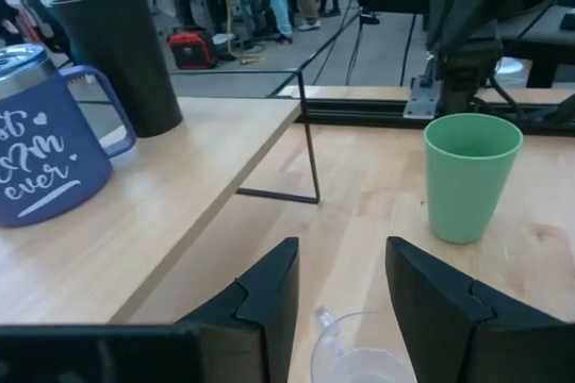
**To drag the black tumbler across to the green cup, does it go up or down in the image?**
down

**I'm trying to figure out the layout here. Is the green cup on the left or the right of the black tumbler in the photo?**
right

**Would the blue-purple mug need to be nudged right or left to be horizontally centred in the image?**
right

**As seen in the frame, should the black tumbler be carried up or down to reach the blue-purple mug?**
down

